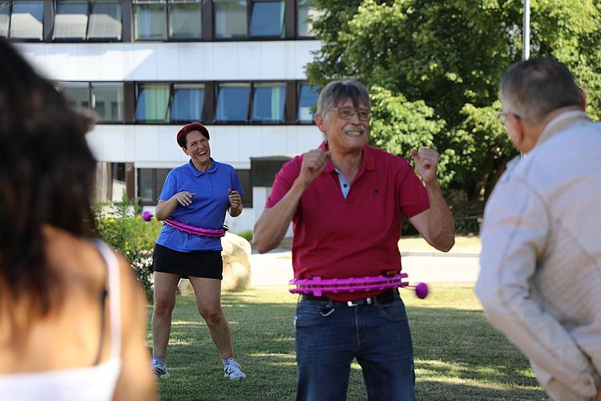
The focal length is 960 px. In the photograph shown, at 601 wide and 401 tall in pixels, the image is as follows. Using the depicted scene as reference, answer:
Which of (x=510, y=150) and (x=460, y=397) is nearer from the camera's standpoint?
(x=460, y=397)

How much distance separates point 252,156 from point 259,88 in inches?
107

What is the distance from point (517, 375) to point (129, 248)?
34.2ft

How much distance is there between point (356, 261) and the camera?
4535mm

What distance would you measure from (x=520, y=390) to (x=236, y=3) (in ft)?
105

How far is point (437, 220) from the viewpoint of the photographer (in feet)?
15.5

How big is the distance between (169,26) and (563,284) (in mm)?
36361

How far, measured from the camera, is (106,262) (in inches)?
81.3

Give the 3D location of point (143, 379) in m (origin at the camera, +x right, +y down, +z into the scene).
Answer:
(-0.35, 0.40, 2.17)

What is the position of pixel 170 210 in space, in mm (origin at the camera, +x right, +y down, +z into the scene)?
(-1105, 85, 8172)

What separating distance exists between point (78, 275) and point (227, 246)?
55.6 feet

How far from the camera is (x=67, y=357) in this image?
1976 mm

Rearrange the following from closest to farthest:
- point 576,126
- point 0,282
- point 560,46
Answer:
point 0,282, point 576,126, point 560,46

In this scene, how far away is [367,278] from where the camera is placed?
14.8 ft

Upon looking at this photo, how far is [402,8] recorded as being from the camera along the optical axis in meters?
30.5

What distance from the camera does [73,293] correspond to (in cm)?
199

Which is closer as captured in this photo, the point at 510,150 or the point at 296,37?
the point at 510,150

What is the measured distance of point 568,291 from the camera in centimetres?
333

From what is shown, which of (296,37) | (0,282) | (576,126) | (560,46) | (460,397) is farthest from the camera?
(296,37)

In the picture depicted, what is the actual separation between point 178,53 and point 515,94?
35.9 meters

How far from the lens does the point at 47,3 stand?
3888 cm

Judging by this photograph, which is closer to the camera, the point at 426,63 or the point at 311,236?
the point at 311,236

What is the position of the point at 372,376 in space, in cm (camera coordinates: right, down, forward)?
(34, 85, 463)
